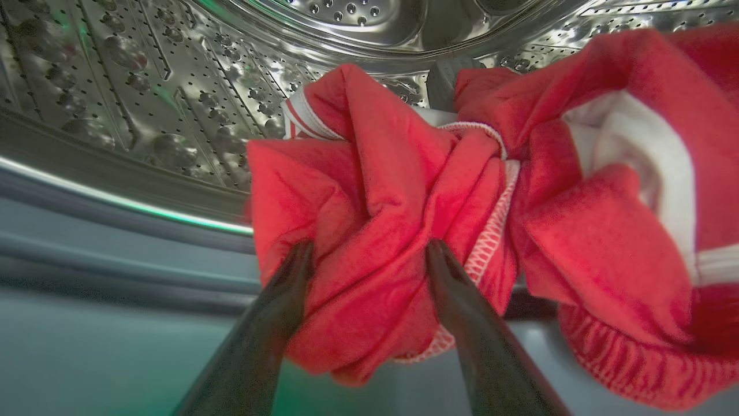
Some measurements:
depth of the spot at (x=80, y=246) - 4 inches
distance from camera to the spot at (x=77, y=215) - 4 inches
